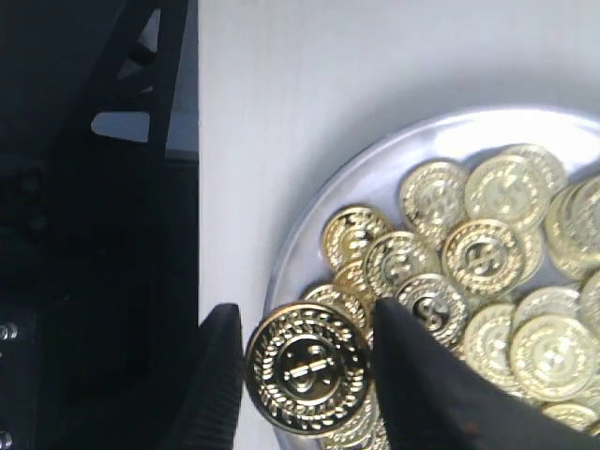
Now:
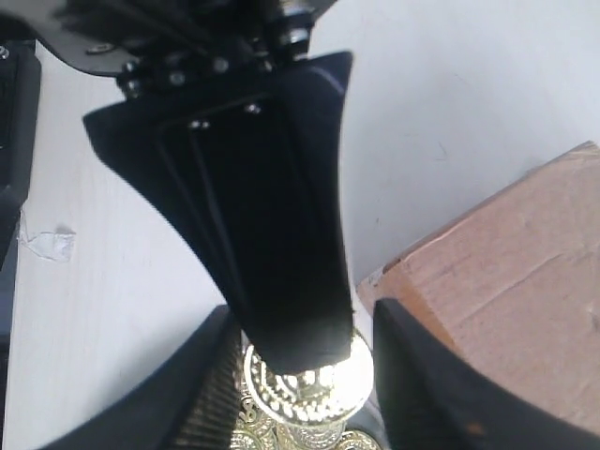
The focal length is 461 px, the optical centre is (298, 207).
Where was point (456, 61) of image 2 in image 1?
out of view
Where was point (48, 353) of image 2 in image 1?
[241, 119]
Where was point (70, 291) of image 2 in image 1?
[261, 44]
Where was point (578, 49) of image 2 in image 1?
out of view
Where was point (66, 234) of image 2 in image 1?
out of view
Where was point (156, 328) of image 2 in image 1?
[369, 91]
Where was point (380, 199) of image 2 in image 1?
out of view
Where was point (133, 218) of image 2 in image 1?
out of view
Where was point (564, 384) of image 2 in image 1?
out of view
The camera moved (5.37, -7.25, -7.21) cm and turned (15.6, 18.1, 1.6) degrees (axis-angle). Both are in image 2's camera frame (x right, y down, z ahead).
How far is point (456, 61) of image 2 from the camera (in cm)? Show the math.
Same point in image 1: out of view, so can't triangulate
Depth: about 39.3 cm
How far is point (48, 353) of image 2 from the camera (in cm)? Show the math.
Same point in image 1: (241, 119)
Lens distortion: small
Without the rotation = (241, 119) rotated by (-15.6, -18.1, -1.6) degrees = (82, 248)
Disparity in y = 248 - 353 = -105 px
Pixels from centre = 248 - 207 = 41 px
Depth = (focal length * move down - pixels from centre * move ahead) / disparity = (461 * (-7.25) - 41 * (-7.21)) / (-105) = (-3342.25 - (-295.61)) / (-105) = -3046.64 / (-105) = 29.0 cm
